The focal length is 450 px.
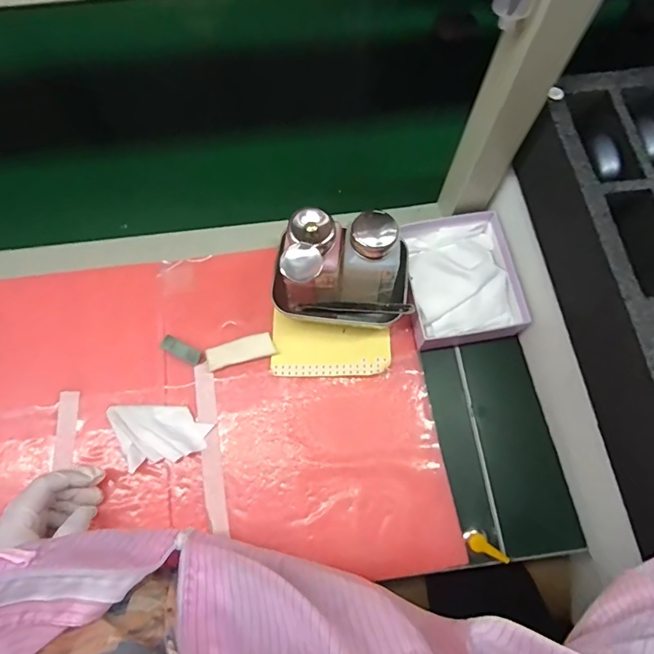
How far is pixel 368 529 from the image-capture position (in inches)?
16.81

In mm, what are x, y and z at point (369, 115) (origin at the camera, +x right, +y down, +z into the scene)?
(79, -395, 842)

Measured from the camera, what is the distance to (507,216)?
1.564ft

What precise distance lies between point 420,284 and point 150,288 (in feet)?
0.962

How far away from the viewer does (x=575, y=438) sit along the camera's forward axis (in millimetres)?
432

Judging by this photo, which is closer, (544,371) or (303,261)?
(303,261)

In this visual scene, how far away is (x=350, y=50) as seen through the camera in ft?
2.498

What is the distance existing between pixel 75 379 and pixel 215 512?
0.659 ft

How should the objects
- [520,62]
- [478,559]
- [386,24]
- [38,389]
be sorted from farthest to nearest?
[386,24], [38,389], [478,559], [520,62]

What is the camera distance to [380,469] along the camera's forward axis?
44.1cm

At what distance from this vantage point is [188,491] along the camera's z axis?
43.4 cm

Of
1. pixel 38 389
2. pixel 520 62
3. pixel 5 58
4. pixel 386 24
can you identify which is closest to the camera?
pixel 520 62

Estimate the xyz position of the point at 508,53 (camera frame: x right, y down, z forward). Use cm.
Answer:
(13.6, -20.5, 33.8)

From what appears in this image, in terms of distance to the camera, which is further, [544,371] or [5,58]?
[5,58]

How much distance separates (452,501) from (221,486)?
223 mm

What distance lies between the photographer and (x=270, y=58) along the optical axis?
0.751 metres

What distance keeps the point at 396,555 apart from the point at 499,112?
0.401 meters

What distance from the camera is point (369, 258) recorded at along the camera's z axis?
397mm

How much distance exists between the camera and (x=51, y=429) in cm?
45.6

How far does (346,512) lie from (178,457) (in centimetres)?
17.0

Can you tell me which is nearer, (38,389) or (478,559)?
(478,559)

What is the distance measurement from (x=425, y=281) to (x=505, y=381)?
0.143 meters

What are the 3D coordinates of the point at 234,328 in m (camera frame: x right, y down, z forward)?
(-0.100, 0.002, 0.486)
